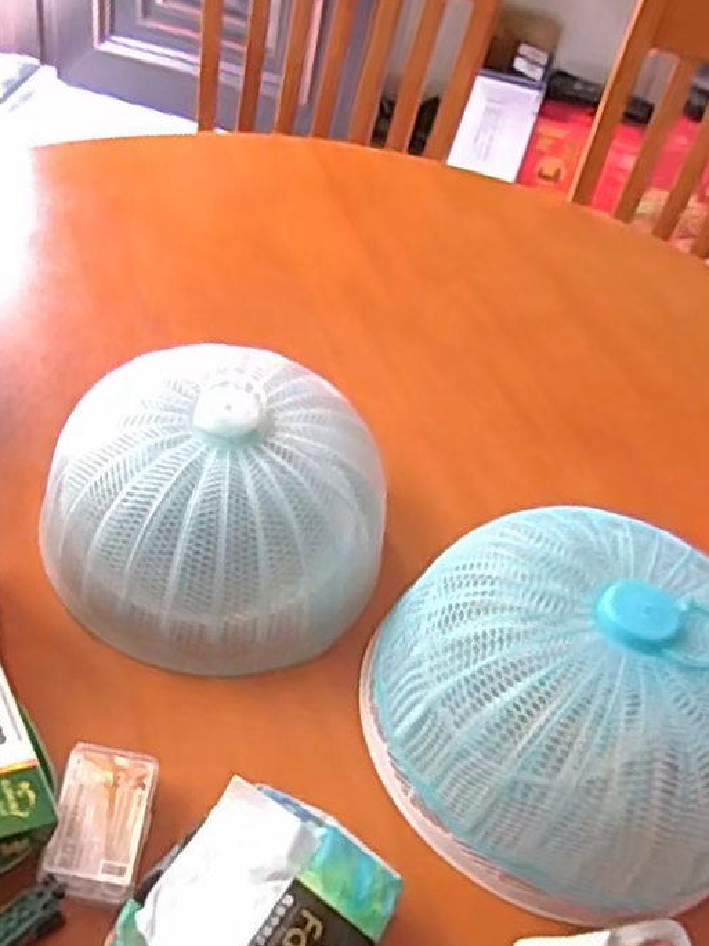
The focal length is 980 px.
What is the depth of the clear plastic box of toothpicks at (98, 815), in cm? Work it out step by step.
Edge pixels: (119, 749), (80, 900)
Real size ≈ 8.9 cm
Apparent size = √((119 − 80)² + (900 − 749)²) = 156 px
Distance from the camera = focal length × real size ÷ apparent size = 980 × 8.9 ÷ 156 = 55.9 cm
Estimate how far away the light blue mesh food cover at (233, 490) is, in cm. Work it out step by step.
Edge pixels: (38, 516), (387, 516)
Real size ≈ 23.9 cm
Apparent size = 387 − 38 = 349 px
Distance from the camera = focal length × real size ÷ apparent size = 980 × 23.9 ÷ 349 = 67.1 cm
